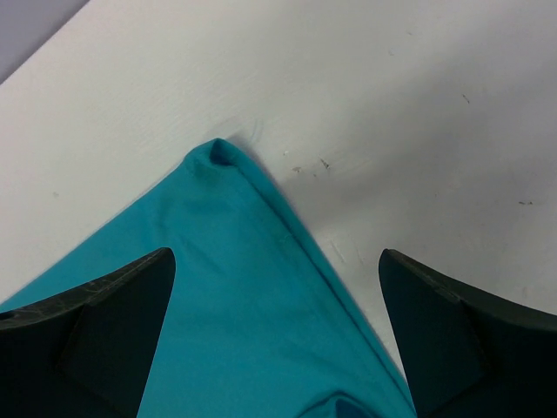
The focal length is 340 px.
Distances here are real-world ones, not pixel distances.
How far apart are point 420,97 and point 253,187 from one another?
0.104 metres

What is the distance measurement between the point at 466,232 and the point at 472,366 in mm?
121

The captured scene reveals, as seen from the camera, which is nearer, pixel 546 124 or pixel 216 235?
pixel 546 124

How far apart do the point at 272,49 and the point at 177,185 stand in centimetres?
10.0

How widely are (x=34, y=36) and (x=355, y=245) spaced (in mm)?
256

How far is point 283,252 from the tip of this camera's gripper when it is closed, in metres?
0.057

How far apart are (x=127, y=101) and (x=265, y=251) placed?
132mm

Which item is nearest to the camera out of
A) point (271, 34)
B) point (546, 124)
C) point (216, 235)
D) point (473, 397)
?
point (473, 397)

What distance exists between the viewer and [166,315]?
231 mm

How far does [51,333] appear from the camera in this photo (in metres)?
0.071

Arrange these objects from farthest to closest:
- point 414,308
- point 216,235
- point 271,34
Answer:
point 216,235 → point 271,34 → point 414,308

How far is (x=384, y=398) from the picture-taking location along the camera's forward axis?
0.200 metres

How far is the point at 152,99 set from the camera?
21.7 cm

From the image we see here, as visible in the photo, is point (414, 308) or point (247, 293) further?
point (247, 293)

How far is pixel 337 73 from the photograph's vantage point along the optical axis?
0.188 metres

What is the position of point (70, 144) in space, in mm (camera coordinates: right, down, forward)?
(-144, -44, 237)

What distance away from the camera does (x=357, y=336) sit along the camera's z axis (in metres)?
0.200

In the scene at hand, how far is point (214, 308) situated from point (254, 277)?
0.036 meters

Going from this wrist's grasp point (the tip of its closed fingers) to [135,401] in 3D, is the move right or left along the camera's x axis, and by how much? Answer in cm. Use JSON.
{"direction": "left", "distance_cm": 4.3}

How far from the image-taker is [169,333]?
232 millimetres

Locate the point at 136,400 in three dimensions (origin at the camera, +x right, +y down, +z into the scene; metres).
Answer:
(-0.046, 0.063, 0.111)

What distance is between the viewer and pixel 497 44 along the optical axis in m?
0.167

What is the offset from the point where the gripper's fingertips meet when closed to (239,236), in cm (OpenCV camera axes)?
(-2.0, -0.1, 6.1)

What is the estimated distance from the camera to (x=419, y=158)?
182mm

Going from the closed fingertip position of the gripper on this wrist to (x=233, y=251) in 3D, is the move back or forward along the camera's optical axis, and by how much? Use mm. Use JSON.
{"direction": "forward", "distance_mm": 64}

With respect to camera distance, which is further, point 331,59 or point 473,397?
point 331,59

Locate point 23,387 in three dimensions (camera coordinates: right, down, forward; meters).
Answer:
(-0.048, 0.034, 0.064)
